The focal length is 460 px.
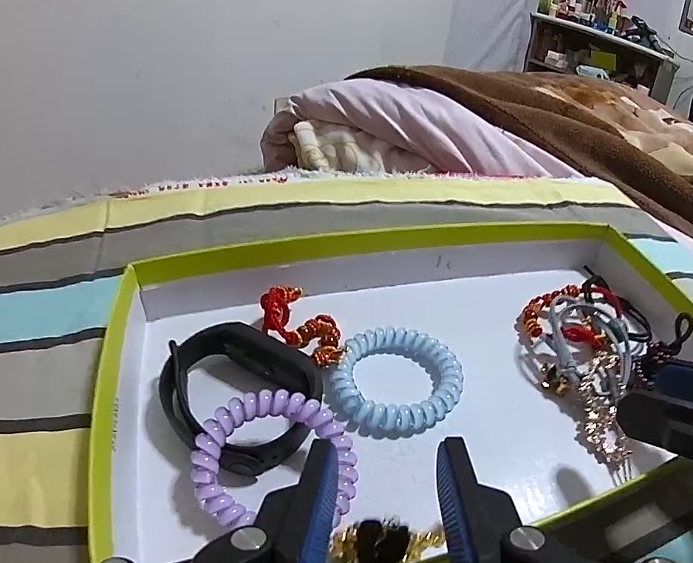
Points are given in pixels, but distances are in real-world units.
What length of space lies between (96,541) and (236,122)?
1.289 m

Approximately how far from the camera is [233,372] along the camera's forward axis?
0.606 ft

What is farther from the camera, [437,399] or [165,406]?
[437,399]

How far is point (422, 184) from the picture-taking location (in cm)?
34.2

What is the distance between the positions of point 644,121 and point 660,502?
1129 mm

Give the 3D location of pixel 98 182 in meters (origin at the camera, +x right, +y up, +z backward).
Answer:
(-0.644, 0.270, -1.038)

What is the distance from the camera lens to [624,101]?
1.018m

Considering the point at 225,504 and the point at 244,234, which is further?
the point at 244,234

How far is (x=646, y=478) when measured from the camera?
0.404 ft

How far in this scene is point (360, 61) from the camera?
142.5 cm

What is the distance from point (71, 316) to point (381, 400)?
16.7 centimetres

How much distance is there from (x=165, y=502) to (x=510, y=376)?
152 millimetres

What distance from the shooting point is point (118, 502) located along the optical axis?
118mm

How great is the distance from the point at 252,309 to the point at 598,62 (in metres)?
2.477

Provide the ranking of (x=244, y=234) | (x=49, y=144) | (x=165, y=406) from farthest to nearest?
(x=49, y=144) > (x=244, y=234) > (x=165, y=406)

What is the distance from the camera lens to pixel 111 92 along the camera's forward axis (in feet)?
3.095

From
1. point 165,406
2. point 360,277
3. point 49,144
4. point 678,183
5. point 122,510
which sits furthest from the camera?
point 49,144

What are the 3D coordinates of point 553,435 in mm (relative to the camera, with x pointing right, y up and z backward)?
(85, -62, -165)

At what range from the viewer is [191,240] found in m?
0.269

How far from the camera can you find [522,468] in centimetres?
15.2

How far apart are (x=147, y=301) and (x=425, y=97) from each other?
48.2 cm

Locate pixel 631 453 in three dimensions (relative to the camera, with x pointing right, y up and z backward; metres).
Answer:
(0.121, -0.071, -0.156)

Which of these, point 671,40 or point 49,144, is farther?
point 671,40
